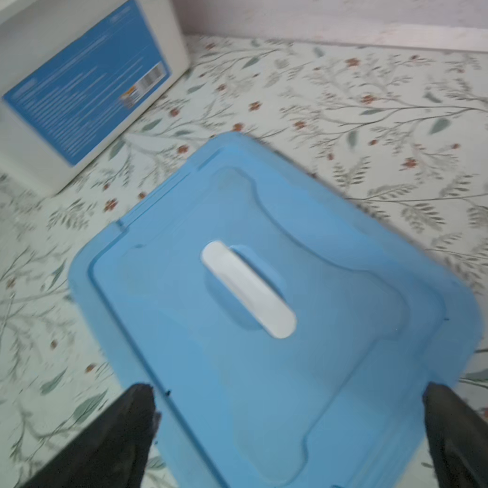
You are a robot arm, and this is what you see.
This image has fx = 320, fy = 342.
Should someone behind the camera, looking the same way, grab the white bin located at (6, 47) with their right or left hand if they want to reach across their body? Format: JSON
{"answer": "right"}

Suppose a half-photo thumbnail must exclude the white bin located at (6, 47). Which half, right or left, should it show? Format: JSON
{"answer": "right"}

